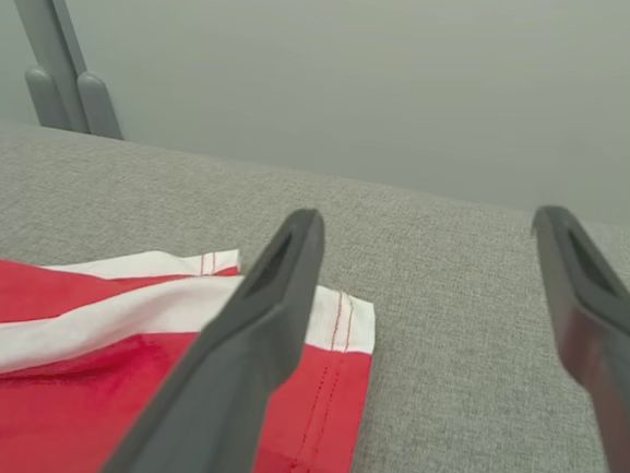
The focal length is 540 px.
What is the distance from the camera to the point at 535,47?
50.1cm

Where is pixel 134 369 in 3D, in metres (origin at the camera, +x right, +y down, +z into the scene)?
(-0.065, 0.048, 0.217)

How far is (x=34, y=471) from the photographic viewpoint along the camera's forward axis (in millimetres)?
187

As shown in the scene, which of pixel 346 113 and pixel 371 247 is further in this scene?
pixel 346 113

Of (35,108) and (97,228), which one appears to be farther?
(35,108)

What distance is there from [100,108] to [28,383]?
618 mm

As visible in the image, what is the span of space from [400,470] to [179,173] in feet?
0.733

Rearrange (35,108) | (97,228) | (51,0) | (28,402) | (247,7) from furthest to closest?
(35,108)
(51,0)
(247,7)
(97,228)
(28,402)

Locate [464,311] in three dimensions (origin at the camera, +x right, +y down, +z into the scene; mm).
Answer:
(69, 36, 247)

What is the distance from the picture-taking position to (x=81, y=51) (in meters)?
0.712

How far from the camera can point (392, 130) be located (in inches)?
24.72

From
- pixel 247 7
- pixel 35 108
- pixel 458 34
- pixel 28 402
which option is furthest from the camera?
pixel 35 108

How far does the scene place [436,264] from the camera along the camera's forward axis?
0.274m

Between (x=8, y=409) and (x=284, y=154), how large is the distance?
52.9cm

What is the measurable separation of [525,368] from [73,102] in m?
0.725

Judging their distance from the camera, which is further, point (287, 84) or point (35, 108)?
point (35, 108)

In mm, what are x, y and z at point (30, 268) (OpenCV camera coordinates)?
(-118, 12, 248)

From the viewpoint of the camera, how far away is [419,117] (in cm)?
60.2

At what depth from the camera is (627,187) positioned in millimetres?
564

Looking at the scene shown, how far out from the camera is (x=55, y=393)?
0.212 metres

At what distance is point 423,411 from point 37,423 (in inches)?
5.25

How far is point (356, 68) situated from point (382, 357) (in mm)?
432

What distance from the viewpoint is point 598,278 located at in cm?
8.1
